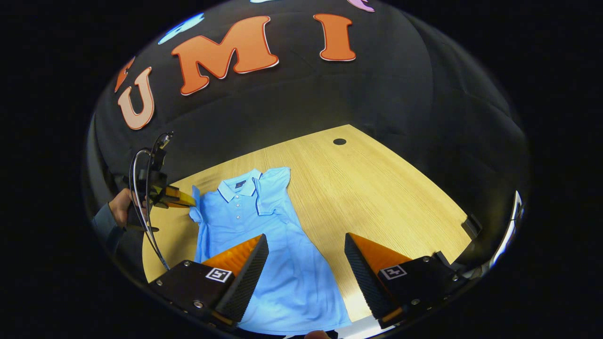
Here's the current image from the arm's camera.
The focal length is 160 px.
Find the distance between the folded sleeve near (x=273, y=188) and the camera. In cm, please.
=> 41.3
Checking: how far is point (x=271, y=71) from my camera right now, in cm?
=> 37.4
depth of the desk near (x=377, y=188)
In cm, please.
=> 34.9
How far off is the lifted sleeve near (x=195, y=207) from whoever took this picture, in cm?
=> 33.9
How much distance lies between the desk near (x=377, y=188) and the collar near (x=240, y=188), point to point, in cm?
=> 40.2
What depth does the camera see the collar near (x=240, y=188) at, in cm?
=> 45.2
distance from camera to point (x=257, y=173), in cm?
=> 48.7
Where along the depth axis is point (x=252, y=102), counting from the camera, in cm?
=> 45.0
